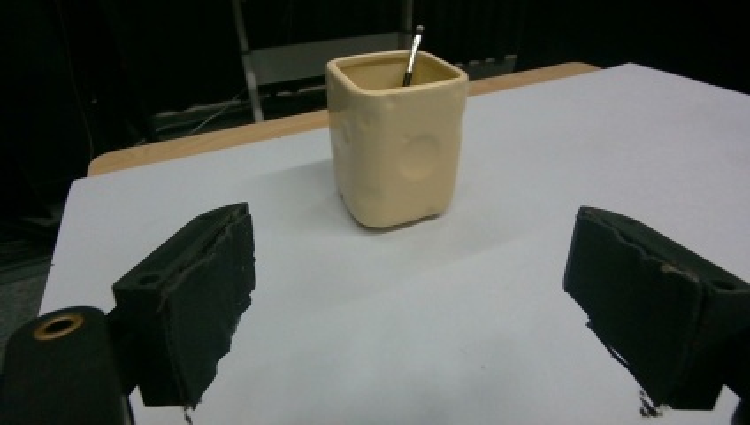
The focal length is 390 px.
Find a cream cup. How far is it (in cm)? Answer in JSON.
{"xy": [398, 135], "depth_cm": 24.7}
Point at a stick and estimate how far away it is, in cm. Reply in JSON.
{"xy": [411, 54], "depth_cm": 29.6}
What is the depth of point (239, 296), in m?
0.09
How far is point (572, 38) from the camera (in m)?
1.36
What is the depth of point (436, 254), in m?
0.28
